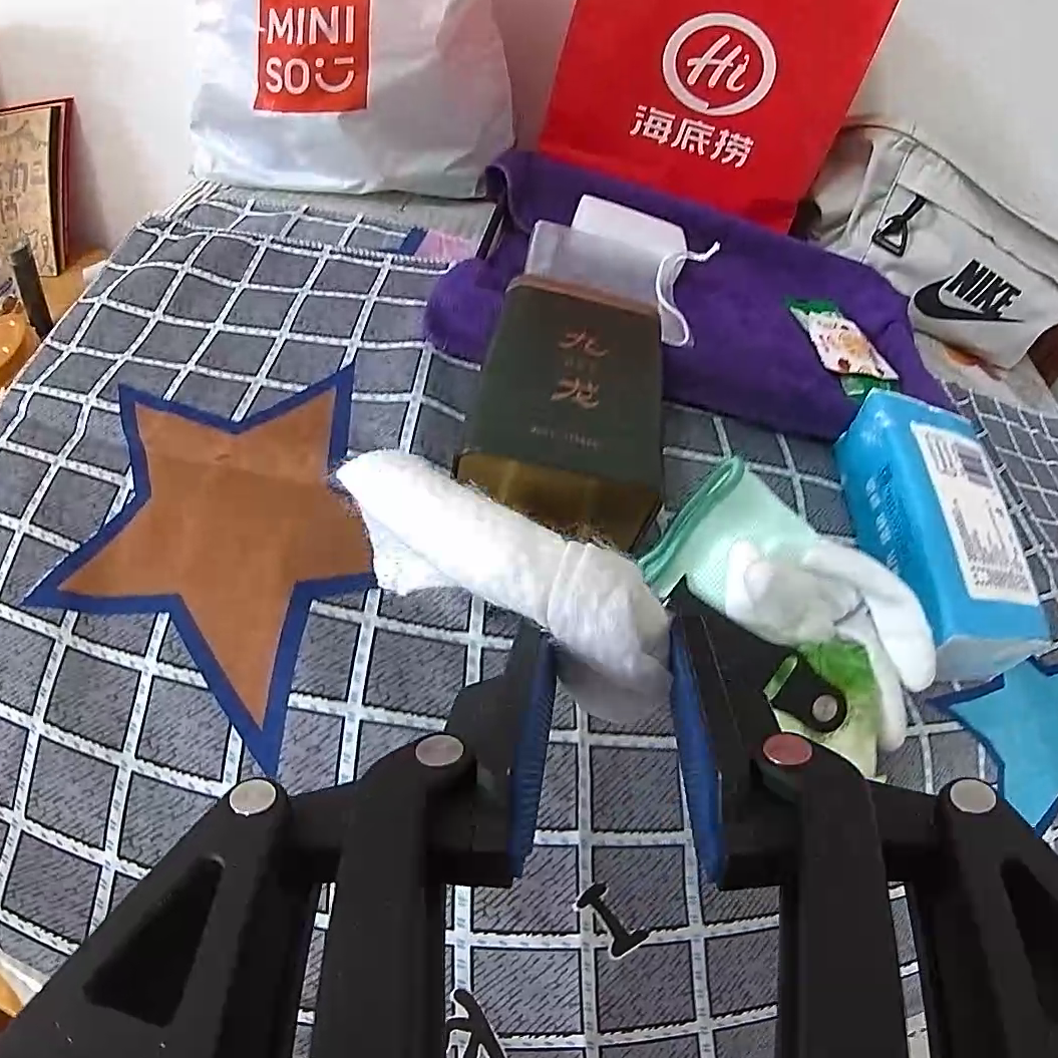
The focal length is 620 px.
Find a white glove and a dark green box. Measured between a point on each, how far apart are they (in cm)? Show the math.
White glove: pixel (778, 572), depth ~ 24.1 cm
Dark green box: pixel (570, 403), depth ~ 24.3 cm
Offset in the image plane ~ 10.8 cm
Depth offset = 24.3 - 24.1 = 0.2 cm
Total distance = sqrt(offset in the image plane**2 + depth offset**2) = sqrt(10.8**2 + 0.2**2) = 10.8 cm
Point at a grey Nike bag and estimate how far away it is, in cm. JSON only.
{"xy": [961, 262], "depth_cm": 48.4}
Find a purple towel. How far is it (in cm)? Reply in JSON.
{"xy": [748, 322], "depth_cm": 43.4}
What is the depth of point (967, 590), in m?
0.255
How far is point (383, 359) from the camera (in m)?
0.309
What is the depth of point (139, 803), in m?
0.147
